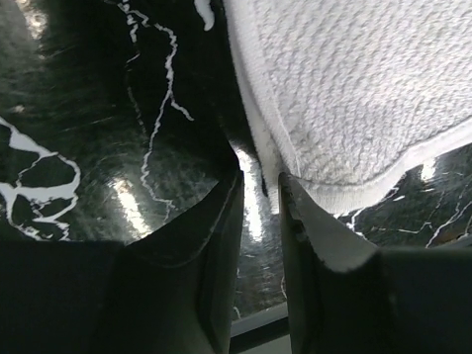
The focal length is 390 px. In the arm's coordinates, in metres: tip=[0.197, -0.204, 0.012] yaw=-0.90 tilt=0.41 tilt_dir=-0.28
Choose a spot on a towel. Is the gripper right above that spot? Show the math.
Towel: at (404, 25)
Going straight down, the gripper lands at: (255, 175)
Error right in the image ≈ 0.051 m
Error up in the image ≈ 0.058 m
Image right, in the arm's axes = (cos(yaw), sin(yaw)) = (cos(-0.90), sin(-0.90)) = (0.622, -0.783)
Image up, in the arm's axes = (-sin(yaw), cos(yaw)) = (0.783, 0.622)
Move = error right × image right + error up × image up = 0.051 × (0.622, -0.783) + 0.058 × (0.783, 0.622) = (0.077, -0.004) m
New position = tip + move = (0.197, -0.204) + (0.077, -0.004) = (0.274, -0.208) m
Length of the move = √(0.077² + (-0.004)²) = 0.077 m
Lined up (within 0.02 m)? 0.077 ≥ 0.02, so no
